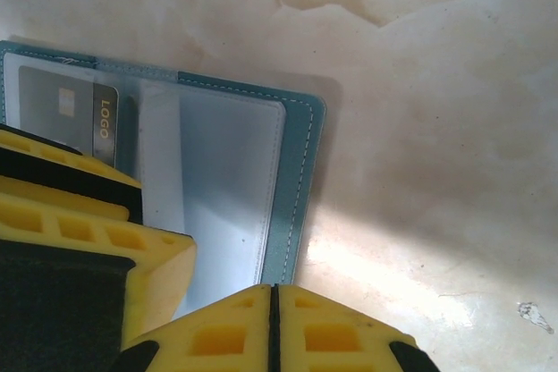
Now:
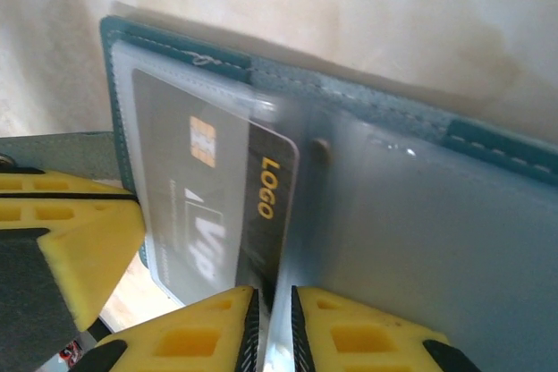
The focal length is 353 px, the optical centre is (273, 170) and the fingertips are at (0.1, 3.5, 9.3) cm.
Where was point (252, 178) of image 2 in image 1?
[96, 115]
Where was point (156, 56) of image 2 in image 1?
[37, 59]
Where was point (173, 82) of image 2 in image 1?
[48, 70]
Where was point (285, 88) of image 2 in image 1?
[114, 71]
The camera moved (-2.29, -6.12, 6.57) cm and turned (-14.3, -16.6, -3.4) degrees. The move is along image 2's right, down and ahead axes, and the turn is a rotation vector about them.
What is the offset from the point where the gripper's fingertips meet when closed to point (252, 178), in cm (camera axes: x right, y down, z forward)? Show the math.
In image 1: (96, 115)
Lens distortion: small
With the camera's turn undone = (96, 115) rotated by (14.3, 16.6, 3.4) degrees = (209, 21)
Parallax in y = 21 − 178 = -157 px
Pixels from centre = 21 − 170 = -149 px
Depth = (focal length × move down − pixels from centre × move ahead) / parallax = (353 × (-6.12) − (-149) × 6.57) / (-157) = (-2160.36 − (-978.93)) / (-157) = -1181.43 / (-157) = 7.5 cm
Right of the camera = (x − centre x) × depth / focal length = (252 − 273) × 7.5 / 353 = -0.4 cm
Down from the camera = (y − centre y) × depth / focal length = (178 − 170) × 7.5 / 353 = 0.2 cm
Offset = (right, down, depth) − fingertips = (-0.4, 0.2, 7.5) − (0.1, 3.5, 9.3) = (-0.5, -3.3, -1.8) cm
Between the fingers? no
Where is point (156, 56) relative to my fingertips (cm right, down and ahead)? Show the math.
In image 1: (37, 59)
Lens distortion: small
With the camera's turn undone = (37, 59) rotated by (14.3, 16.6, 3.4) degrees = (156, -36)
Parallax in y = -36 − 56 = -92 px
Pixels from centre = -36 − 170 = -206 px
Depth = (focal length × move down − pixels from centre × move ahead) / parallax = (353 × (-6.12) − (-206) × 6.57) / (-92) = (-2160.36 − (-1353.42)) / (-92) = -806.94 / (-92) = 8.8 cm
Right of the camera = (x − centre x) × depth / focal length = (156 − 273) × 8.8 / 353 = -2.9 cm
Down from the camera = (y − centre y) × depth / focal length = (56 − 170) × 8.8 / 353 = -2.8 cm
Offset = (right, down, depth) − fingertips = (-2.9, -2.8, 8.8) − (0.1, 3.5, 9.3) = (-3.0, -6.3, -0.5) cm
Between the fingers? no
